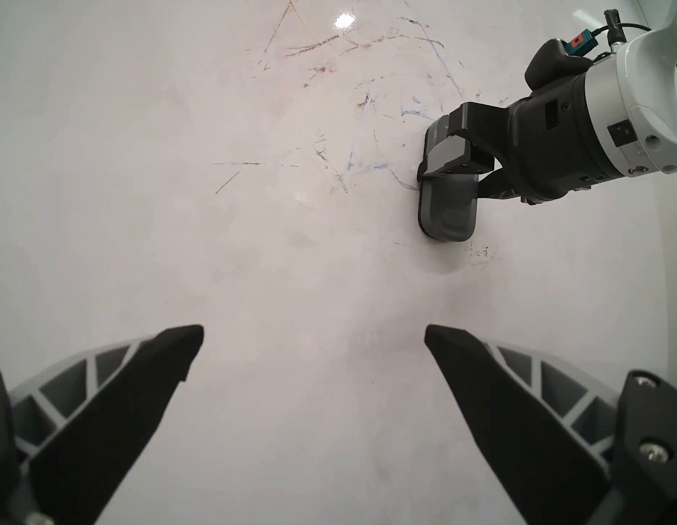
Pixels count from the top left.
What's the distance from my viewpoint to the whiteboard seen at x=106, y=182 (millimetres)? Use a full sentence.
The z-distance from the camera to the whiteboard seen at x=106, y=182 is 221 mm.
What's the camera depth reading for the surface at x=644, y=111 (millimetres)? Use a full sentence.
The surface at x=644, y=111 is at a depth of 155 mm.
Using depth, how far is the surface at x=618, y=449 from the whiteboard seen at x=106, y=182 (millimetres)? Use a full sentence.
The surface at x=618, y=449 and the whiteboard seen at x=106, y=182 are 282 mm apart.
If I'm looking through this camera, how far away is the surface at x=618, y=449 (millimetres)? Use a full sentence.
The estimated depth of the surface at x=618, y=449 from the camera is 54 mm.
